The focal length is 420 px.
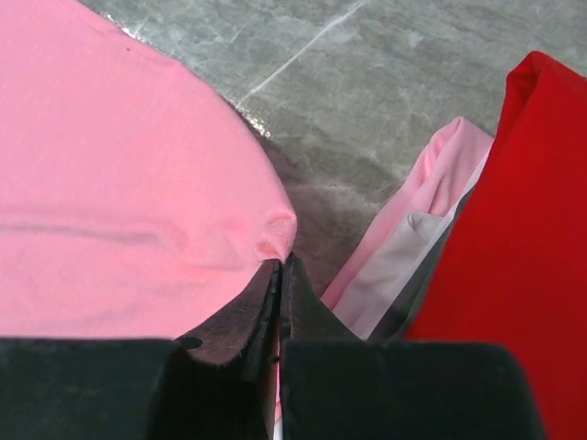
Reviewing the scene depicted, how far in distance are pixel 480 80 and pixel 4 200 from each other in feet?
0.95

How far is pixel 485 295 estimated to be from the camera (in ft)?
0.51

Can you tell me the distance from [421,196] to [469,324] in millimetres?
74

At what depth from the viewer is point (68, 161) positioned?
0.25 metres

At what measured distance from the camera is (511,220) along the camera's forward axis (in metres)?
0.16

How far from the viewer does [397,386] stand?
0.03 metres

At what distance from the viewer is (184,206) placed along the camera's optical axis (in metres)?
0.24

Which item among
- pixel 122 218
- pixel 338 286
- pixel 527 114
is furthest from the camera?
pixel 122 218

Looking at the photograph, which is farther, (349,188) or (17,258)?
(17,258)

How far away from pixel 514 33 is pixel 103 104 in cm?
23.6

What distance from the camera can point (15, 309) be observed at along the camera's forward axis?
0.843 ft

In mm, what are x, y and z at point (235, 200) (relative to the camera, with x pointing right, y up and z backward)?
(-31, 11, -224)

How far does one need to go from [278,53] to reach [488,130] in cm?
12.4

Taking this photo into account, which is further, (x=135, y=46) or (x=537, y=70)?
(x=135, y=46)

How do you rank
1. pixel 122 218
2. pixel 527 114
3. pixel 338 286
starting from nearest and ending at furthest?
pixel 527 114, pixel 338 286, pixel 122 218

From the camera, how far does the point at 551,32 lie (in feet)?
0.72

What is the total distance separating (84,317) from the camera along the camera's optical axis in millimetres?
253

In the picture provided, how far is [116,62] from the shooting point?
242 mm

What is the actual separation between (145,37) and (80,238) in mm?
125

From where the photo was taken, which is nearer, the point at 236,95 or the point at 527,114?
the point at 527,114

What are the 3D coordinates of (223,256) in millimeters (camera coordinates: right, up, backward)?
(-39, -20, -232)

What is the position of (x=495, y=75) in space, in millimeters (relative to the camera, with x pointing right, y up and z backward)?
(111, 79, -224)

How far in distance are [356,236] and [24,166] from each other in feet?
0.67
